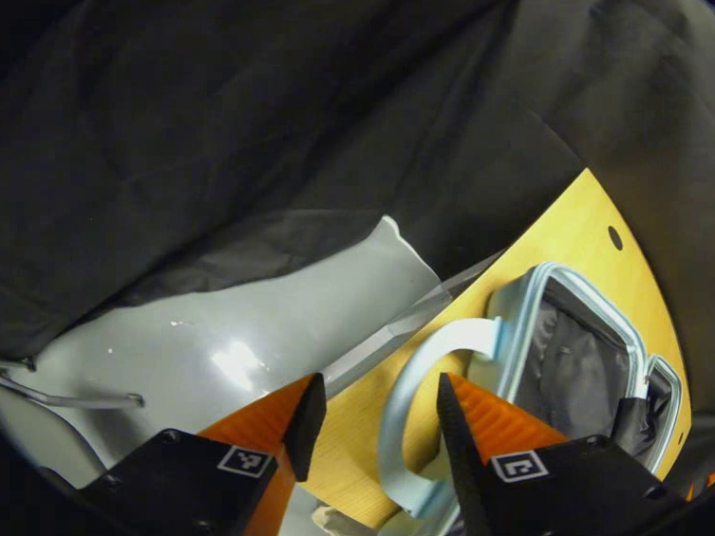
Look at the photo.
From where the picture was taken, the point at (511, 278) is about 285 mm away.
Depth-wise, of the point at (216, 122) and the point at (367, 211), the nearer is the point at (216, 122).
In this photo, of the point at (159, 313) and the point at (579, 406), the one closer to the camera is the point at (579, 406).
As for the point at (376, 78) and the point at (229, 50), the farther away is the point at (376, 78).
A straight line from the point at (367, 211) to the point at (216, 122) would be 613 mm long.
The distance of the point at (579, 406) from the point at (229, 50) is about 538 mm.
